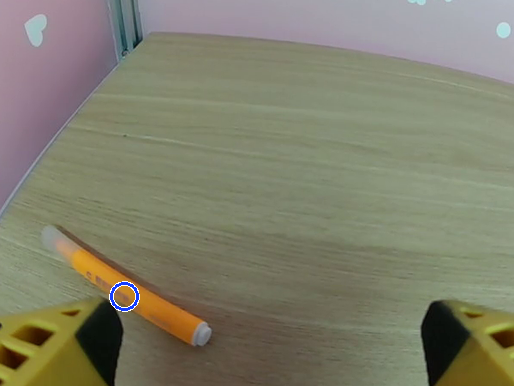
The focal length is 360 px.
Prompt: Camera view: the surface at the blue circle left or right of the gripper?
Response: Left

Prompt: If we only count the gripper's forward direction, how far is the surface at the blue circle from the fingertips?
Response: 0.065 meters

